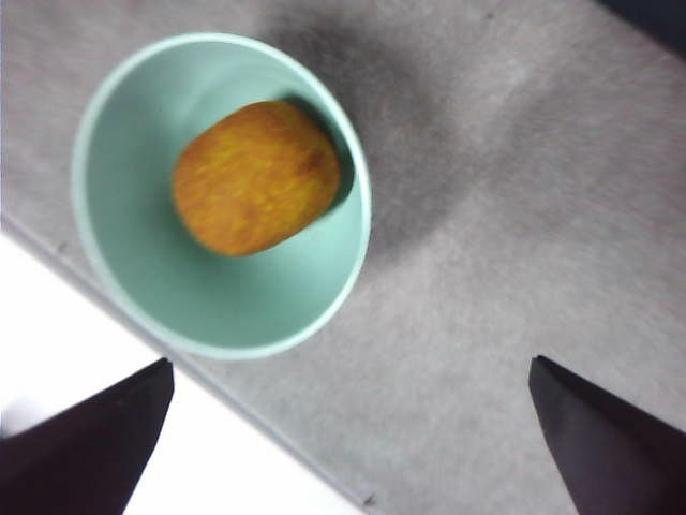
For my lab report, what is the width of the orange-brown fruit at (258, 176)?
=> The width of the orange-brown fruit at (258, 176) is 6.9 cm.
